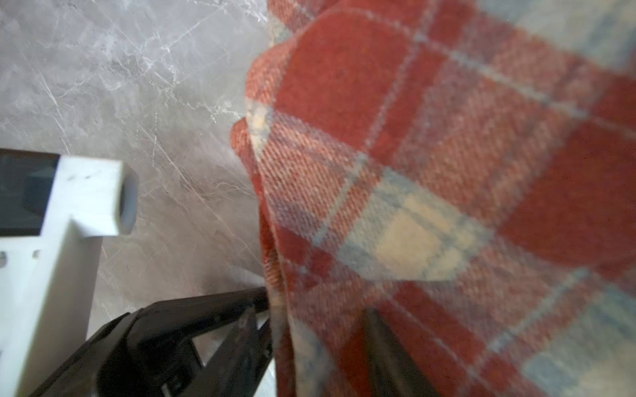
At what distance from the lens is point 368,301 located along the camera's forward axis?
9.2cm

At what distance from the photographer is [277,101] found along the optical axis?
0.089 m

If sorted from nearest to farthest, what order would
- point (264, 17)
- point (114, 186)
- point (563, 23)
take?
1. point (563, 23)
2. point (114, 186)
3. point (264, 17)

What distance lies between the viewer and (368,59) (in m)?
0.078

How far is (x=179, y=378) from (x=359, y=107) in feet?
0.409

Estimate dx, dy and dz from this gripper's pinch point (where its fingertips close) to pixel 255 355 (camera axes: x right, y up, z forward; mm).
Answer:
(-25, -22, 12)

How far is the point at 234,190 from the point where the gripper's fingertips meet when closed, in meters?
0.097

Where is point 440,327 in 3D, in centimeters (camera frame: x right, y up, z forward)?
(5.1, -4.9, 8.7)

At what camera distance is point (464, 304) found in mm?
85

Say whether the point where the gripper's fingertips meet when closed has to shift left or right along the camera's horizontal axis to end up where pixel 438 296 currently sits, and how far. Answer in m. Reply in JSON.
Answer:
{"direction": "right", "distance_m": 0.051}

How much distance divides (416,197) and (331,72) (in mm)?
54

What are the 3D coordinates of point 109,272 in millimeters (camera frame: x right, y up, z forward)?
(-170, -63, 188)

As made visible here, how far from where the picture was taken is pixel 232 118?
0.523ft

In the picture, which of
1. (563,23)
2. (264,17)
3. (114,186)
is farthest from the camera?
(264,17)

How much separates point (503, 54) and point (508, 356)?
9.9 cm

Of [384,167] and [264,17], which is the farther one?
[264,17]

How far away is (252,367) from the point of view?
0.098 metres

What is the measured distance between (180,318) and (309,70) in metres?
0.111

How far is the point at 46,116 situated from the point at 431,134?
0.335 metres

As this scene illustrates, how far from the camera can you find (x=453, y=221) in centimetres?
8.0

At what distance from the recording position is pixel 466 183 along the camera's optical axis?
0.250 ft

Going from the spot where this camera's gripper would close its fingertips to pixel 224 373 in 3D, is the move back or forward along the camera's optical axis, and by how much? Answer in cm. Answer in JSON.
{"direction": "back", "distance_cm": 2.9}

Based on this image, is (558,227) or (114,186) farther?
(114,186)

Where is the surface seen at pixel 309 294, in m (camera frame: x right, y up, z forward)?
(0.000, -0.039, 0.091)

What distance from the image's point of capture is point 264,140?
9.3 cm

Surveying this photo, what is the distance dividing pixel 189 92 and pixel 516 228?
0.205 meters
